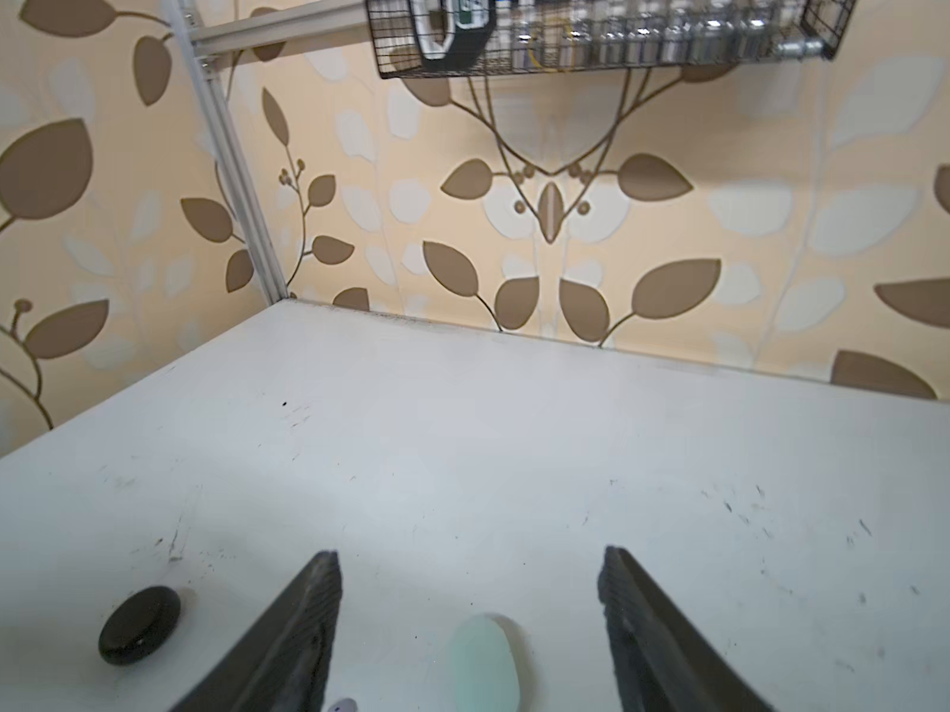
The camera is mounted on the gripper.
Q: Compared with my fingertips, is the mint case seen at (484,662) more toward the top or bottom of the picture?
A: Bottom.
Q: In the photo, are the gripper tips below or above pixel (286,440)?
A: Below.
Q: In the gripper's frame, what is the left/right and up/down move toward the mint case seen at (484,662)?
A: Right 1.1 centimetres, down 19.1 centimetres.
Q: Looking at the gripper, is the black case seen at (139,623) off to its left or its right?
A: Left.
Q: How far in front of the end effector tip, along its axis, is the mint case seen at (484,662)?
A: 7.8 centimetres.
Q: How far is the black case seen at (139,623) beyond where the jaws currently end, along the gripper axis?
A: 11.6 centimetres.
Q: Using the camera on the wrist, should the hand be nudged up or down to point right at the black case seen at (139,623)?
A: Down.
